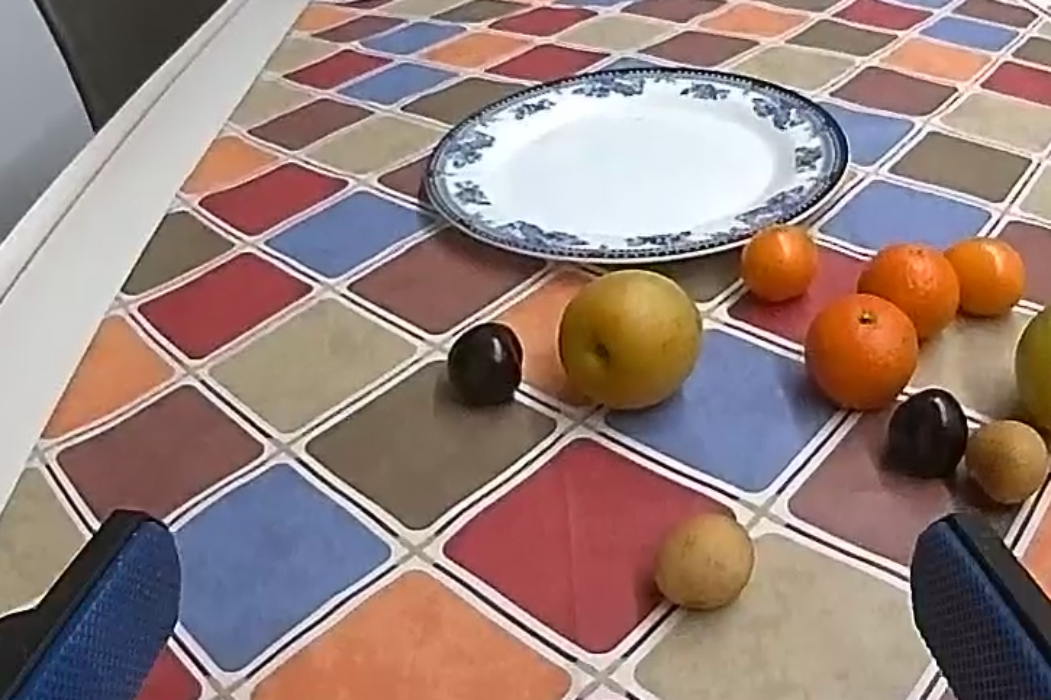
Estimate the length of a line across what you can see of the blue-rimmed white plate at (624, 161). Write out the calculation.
Physical size ≈ 21.3 cm
Endpoints: (429, 165), (845, 165)
Size in the image = 845 - 429 = 416 px
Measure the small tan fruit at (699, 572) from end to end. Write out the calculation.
Physical size ≈ 2.7 cm
Endpoints: (683, 606), (728, 516)
Size in the image = sqrt((728 - 683)^2 + (606 - 516)^2) = 101 px
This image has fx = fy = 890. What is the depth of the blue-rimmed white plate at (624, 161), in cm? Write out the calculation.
Distance = focal length * physical size / size in the image = 890 * 21.3 / 416 = 45.6 cm
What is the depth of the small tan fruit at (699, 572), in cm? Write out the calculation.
Distance = focal length * physical size / size in the image = 890 * 2.7 / 101 = 23.8 cm
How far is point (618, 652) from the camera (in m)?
0.228
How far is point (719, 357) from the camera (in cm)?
33.0
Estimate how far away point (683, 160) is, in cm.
46.4
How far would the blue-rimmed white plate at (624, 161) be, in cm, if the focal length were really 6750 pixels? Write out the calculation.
Distance = focal length * physical size / size in the image = 6750 * 21.3 / 416 = 345.6 cm
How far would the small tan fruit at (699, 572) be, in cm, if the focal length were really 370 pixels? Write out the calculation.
Distance = focal length * physical size / size in the image = 370 * 2.7 / 101 = 9.9 cm
